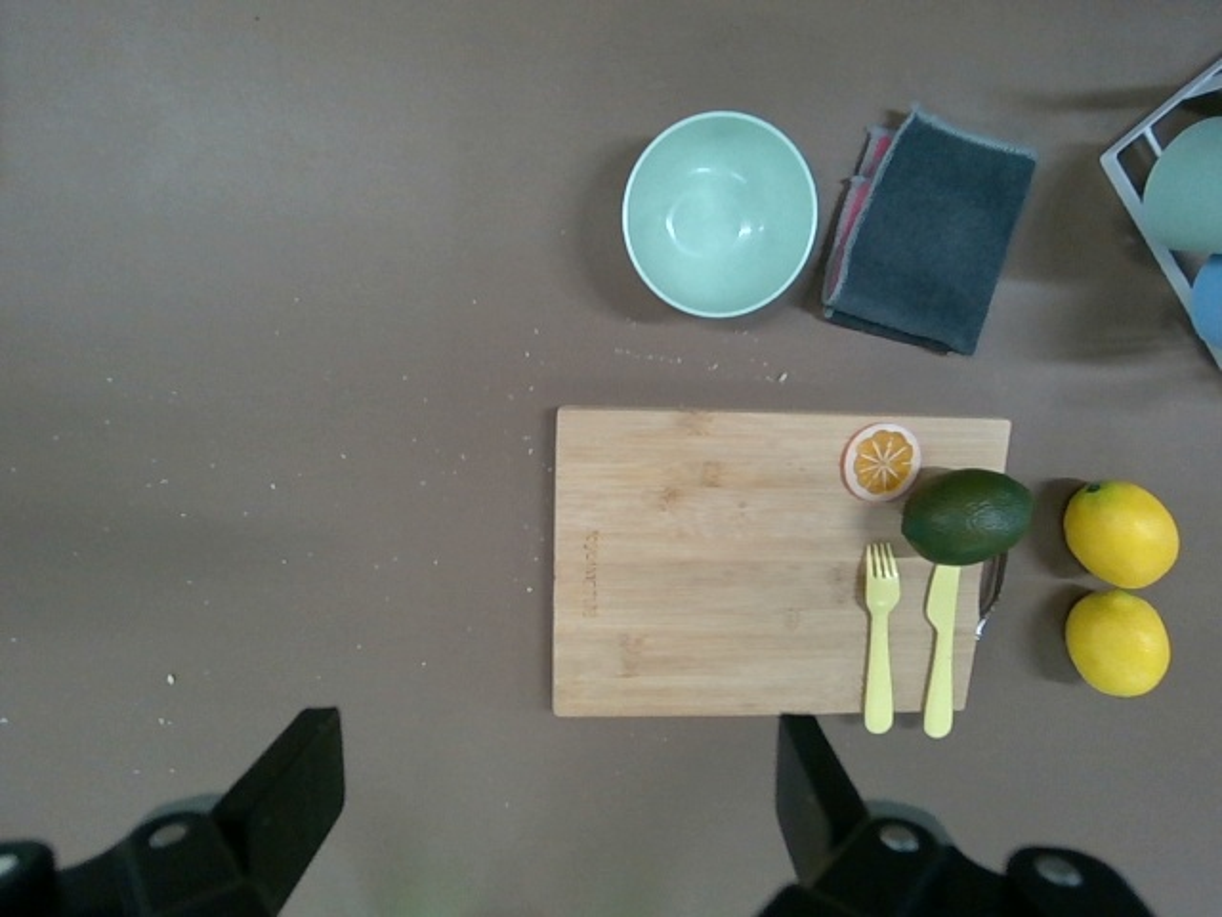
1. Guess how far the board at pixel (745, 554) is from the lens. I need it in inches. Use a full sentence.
From where the picture was taken, the board at pixel (745, 554) is about 21.4 inches away.
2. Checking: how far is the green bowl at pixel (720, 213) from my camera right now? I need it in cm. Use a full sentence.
In this image, the depth of the green bowl at pixel (720, 213) is roughly 48.7 centimetres.
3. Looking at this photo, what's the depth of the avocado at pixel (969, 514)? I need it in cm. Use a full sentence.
The camera is separated from the avocado at pixel (969, 514) by 48.4 centimetres.
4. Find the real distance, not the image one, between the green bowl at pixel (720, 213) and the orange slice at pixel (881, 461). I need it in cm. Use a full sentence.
The green bowl at pixel (720, 213) and the orange slice at pixel (881, 461) sit about 20.8 centimetres from each other.
